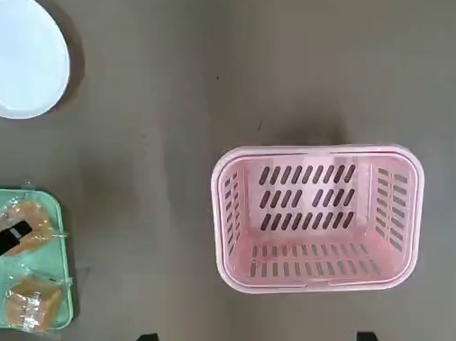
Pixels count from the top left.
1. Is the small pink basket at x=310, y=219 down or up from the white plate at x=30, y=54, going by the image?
Down.
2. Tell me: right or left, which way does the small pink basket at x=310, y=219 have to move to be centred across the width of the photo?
Left.
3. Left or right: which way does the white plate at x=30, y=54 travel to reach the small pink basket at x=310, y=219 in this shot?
Right.
